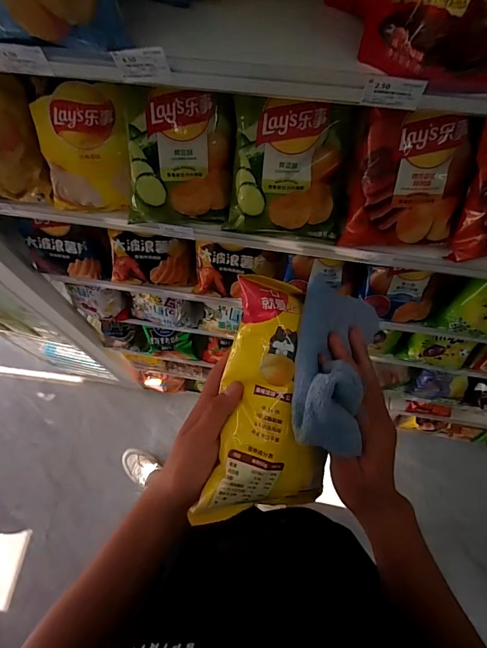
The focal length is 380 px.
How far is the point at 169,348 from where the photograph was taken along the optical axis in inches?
41.21

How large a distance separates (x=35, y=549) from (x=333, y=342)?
5.106ft

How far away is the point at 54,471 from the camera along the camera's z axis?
4.812 feet

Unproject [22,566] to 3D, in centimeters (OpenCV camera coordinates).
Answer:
(-79.6, 87.6, 135.9)

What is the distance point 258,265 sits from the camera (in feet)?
2.200

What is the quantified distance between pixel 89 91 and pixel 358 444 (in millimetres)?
499

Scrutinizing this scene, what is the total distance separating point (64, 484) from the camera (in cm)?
145.4

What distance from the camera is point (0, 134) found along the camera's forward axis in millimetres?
505

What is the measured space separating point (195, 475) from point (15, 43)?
1.427ft

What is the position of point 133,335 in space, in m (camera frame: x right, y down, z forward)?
(-0.316, 0.034, 1.082)

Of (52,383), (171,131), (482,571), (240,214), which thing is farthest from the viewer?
(52,383)

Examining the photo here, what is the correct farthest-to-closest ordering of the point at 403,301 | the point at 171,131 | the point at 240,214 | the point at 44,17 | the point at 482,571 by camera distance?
the point at 482,571 → the point at 403,301 → the point at 240,214 → the point at 171,131 → the point at 44,17

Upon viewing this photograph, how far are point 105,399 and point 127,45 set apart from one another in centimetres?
145.4

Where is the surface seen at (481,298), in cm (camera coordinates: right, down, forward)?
(38.9, -4.2, 61.7)

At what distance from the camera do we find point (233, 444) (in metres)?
0.346

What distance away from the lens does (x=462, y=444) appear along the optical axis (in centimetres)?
144.1

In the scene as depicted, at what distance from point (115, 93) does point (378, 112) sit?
0.312 metres

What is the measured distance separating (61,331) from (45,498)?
814 millimetres

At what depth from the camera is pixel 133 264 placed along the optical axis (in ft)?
2.305

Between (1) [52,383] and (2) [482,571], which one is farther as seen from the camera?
(1) [52,383]

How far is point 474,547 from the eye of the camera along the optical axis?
137.3 centimetres

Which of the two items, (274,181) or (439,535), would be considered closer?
(274,181)

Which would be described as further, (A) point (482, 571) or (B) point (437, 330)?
(A) point (482, 571)
